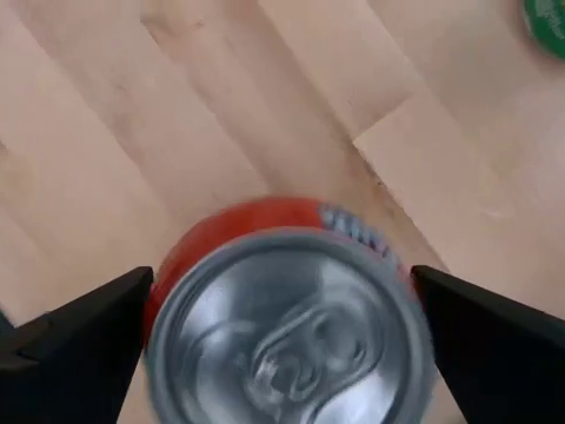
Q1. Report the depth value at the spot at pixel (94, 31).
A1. 179 mm

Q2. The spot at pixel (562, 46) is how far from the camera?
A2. 181 mm

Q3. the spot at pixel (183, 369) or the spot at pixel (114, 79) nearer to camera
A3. The spot at pixel (183, 369)

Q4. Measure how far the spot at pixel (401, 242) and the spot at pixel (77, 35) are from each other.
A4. 191 mm

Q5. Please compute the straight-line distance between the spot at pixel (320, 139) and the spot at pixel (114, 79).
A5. 106 mm

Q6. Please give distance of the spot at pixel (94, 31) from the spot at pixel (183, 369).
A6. 177 mm

